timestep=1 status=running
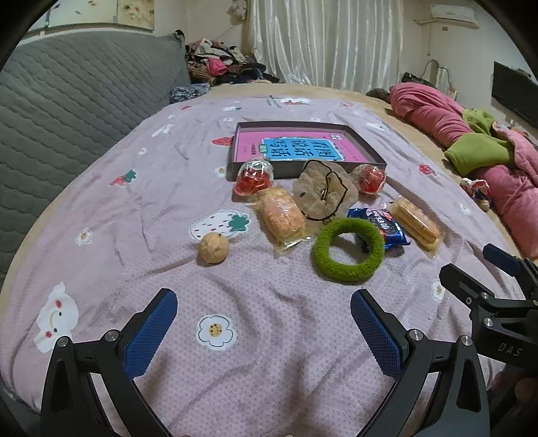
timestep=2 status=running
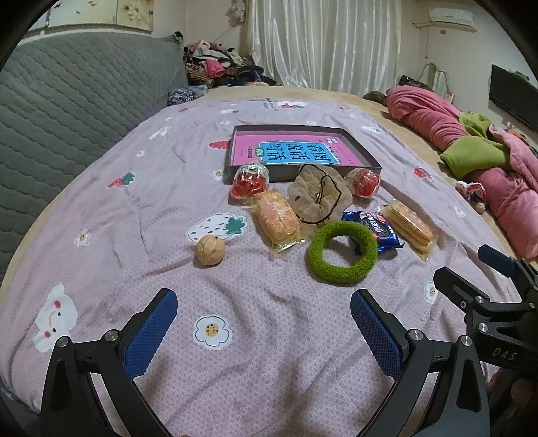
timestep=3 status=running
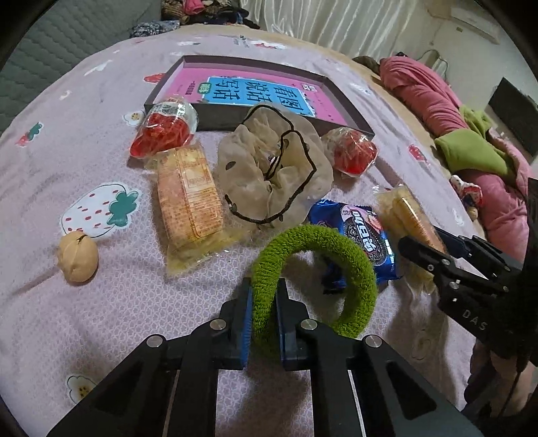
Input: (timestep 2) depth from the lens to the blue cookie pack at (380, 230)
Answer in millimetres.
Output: 235 millimetres from the camera.
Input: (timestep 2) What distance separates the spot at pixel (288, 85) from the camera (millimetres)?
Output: The camera is 2068 millimetres from the spot at pixel (288, 85).
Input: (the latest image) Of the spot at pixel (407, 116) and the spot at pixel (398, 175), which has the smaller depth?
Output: That's the spot at pixel (398, 175).
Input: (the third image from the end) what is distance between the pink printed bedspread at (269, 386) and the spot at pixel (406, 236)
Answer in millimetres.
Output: Somewhere around 250 millimetres.
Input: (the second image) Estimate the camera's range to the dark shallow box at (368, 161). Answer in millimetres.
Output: 412 millimetres.
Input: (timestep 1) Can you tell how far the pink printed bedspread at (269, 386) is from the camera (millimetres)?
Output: The camera is 132 millimetres from the pink printed bedspread at (269, 386).
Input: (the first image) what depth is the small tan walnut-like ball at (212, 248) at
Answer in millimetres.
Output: The camera is 219 millimetres from the small tan walnut-like ball at (212, 248).
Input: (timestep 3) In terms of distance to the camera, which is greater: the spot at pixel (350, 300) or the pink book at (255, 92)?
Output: Looks like the pink book at (255, 92).
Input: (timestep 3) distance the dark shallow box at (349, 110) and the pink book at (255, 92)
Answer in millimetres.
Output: Just about 165 millimetres.
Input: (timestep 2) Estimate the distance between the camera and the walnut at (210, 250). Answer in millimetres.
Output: Maybe 224 millimetres.
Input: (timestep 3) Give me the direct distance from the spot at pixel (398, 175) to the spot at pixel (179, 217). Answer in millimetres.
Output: Just about 278 millimetres.
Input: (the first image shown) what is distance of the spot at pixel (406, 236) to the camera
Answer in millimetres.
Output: Estimated at 241 millimetres.
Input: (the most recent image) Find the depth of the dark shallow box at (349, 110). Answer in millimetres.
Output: 297 millimetres or so.
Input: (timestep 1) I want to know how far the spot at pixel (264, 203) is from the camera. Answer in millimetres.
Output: Maybe 265 millimetres.
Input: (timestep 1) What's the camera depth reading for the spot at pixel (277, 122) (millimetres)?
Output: I'd say 498 millimetres.
